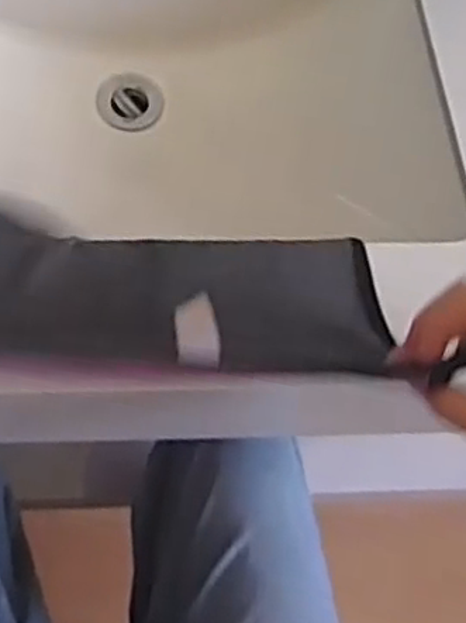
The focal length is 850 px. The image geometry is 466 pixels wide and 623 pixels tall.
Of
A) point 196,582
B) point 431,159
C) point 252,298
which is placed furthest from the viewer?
point 196,582

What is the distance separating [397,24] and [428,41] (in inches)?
1.41

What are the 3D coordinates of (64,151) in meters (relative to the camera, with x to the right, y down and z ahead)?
(-0.146, -0.137, 0.715)

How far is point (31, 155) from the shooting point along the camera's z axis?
2.318ft

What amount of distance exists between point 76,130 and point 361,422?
0.379 metres

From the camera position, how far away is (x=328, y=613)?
75.8 cm

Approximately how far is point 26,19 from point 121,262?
30.7cm

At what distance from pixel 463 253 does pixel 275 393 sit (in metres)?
0.309

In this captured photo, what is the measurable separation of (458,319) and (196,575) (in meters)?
0.386

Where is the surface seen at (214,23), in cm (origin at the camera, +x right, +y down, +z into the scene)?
(-1.5, -26.4, 75.0)

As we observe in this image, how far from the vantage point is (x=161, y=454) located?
80.4 centimetres

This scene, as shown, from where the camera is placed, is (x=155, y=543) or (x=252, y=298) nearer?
(x=252, y=298)

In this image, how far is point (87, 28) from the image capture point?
0.730 m

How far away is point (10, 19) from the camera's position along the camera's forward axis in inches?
27.45

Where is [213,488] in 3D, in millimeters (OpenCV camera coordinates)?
(-19, 145, 760)

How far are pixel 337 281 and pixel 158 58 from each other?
1.069ft

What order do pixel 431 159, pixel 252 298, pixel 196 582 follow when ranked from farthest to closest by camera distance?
pixel 196 582 > pixel 431 159 > pixel 252 298

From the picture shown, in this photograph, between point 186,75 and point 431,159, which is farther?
point 186,75

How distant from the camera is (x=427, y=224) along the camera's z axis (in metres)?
0.600

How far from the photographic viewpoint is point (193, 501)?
30.05 inches

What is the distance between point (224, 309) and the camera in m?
0.521

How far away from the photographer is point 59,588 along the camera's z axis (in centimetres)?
142.2

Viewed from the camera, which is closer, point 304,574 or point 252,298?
point 252,298
